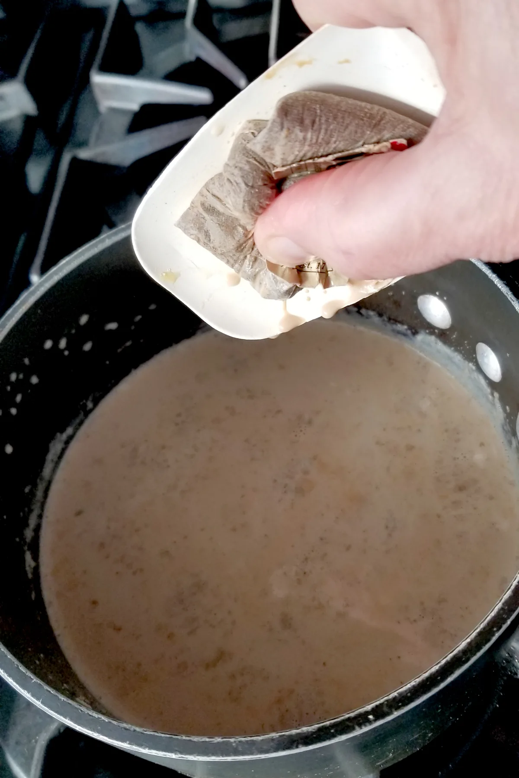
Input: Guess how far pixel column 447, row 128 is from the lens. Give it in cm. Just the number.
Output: 24.7
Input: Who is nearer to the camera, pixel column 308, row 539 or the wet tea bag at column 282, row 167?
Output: wet tea bag at column 282, row 167
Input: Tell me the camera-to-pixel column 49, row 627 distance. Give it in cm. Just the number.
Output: 36.8
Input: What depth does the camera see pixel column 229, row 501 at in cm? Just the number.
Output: 38.3
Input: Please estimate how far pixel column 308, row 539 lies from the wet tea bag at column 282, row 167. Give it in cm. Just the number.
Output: 13.5
